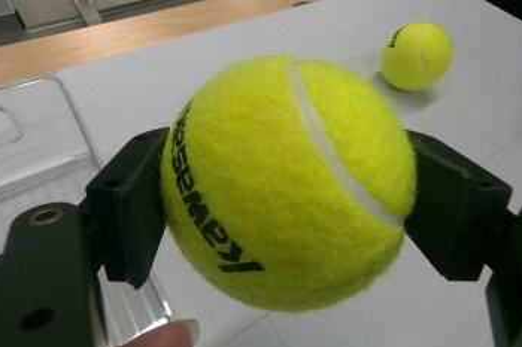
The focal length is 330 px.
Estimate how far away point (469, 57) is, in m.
0.406
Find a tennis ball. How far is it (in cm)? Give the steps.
Pixel: (416, 57)
Endpoints: (395, 34), (438, 78)
Span in pixels = sqrt((438 - 395)^2 + (78 - 34)^2) = 62 px
True span: about 6.1 cm
Distance from the camera = focal length * true span / span in pixels = 330 * 6.1 / 62 = 32.5 cm
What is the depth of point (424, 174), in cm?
9.3
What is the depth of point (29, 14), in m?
1.521
